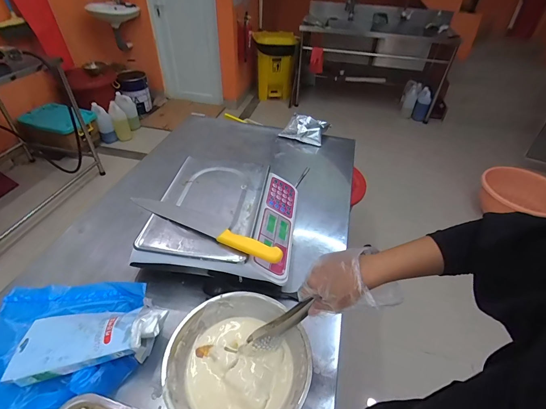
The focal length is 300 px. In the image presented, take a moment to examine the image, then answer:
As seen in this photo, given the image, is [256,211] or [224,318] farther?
[256,211]

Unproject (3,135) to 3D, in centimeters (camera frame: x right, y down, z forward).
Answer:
(-192.6, -49.4, 213.4)

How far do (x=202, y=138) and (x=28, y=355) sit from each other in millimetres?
804

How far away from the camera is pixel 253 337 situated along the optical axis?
51.3cm

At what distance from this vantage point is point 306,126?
3.694ft

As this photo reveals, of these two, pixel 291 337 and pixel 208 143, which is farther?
pixel 208 143

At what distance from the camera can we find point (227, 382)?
49.1 cm

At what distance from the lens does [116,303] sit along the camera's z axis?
599mm

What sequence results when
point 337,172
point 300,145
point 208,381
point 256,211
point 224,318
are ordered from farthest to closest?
point 300,145 > point 337,172 > point 256,211 > point 224,318 > point 208,381

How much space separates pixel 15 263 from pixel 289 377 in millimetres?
2010

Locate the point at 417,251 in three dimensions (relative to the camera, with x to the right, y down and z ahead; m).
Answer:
(0.195, 0.064, 0.403)

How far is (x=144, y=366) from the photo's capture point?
51.4cm

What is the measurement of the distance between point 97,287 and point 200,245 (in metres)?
0.244

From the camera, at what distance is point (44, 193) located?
205.1 centimetres

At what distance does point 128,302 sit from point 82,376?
157mm

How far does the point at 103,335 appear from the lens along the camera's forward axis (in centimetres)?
48.4

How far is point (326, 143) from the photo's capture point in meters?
1.130

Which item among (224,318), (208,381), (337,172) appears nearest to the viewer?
(208,381)

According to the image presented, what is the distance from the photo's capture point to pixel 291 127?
115.4cm

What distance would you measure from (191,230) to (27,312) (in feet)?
1.133

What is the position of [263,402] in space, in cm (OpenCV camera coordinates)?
(-1.5, 31.5, 47.4)

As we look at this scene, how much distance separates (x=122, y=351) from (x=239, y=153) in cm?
76.0

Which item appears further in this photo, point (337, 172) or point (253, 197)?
point (337, 172)
